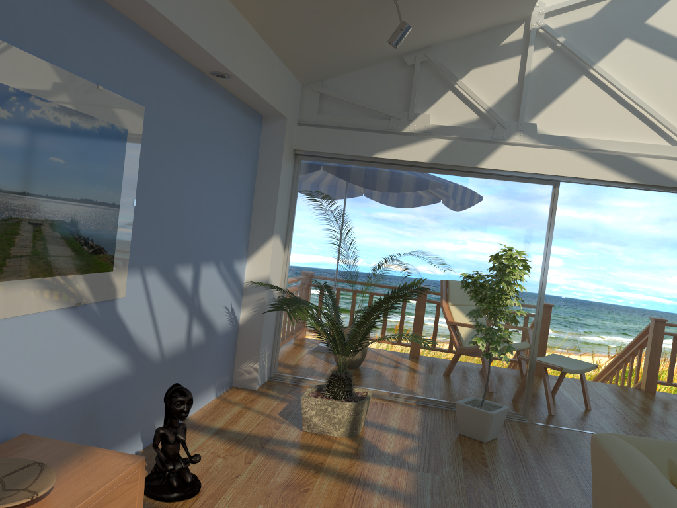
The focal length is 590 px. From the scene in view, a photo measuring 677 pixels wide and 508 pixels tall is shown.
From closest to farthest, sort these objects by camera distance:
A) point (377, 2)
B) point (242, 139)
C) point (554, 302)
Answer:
point (377, 2)
point (242, 139)
point (554, 302)

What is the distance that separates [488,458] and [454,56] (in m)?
3.13

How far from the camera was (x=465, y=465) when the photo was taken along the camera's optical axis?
3.67m

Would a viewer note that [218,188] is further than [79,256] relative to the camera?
Yes

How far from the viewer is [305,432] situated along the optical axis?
3919mm

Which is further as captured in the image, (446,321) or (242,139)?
(446,321)

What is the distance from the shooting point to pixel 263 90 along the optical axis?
13.1 feet

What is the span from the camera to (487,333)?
4.22 meters

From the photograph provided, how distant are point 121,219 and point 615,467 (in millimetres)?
2346

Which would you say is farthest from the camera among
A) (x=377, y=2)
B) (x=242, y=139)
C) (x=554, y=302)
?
(x=554, y=302)

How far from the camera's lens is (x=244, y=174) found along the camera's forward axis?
4427 millimetres

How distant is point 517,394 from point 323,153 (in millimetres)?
2567

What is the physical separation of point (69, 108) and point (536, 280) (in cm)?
373

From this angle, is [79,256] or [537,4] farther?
[537,4]

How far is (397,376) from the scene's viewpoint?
4.98 meters

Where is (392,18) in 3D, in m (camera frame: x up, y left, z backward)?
(1.62, -0.37, -4.04)

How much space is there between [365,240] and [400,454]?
1.90 metres

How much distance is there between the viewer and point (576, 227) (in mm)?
10919

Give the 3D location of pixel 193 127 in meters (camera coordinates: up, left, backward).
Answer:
(0.74, 0.85, -3.45)

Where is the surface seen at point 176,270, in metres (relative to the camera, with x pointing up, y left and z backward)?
(-0.10, 0.96, -3.46)

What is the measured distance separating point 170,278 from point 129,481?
59.9 inches

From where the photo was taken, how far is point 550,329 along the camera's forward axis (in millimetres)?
11052

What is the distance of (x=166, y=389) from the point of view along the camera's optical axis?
139 inches
